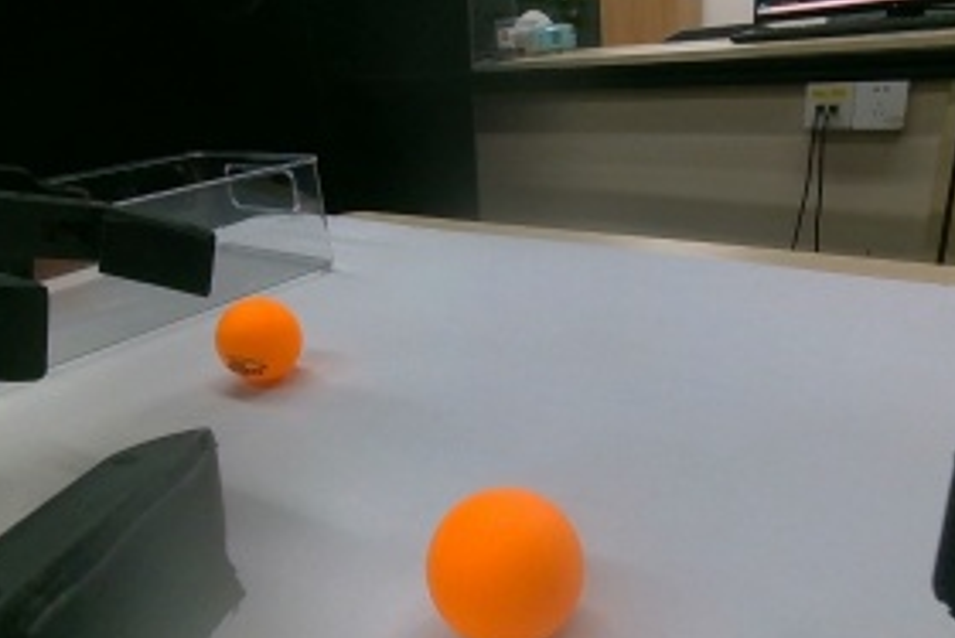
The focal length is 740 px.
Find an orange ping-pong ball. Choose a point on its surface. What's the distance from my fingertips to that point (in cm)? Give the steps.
Where the fingertips would meet: at (569, 448), depth: about 11.2 cm
Orange ping-pong ball: at (503, 554), depth: about 17.0 cm
Forward = object depth - fingertip depth = 17.0 - 11.2 = 5.8 cm
Right of the fingertips: about -1.0 cm
Down from the fingertips: about 2.8 cm
Straight-line distance = sqrt(forward^2 + right^2 + down^2) = sqrt(5.8^2 + (-1.0)^2 + 2.8^2) = 6.5 cm
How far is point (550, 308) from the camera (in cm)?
41.4
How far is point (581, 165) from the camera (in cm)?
175.7
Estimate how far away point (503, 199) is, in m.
1.939
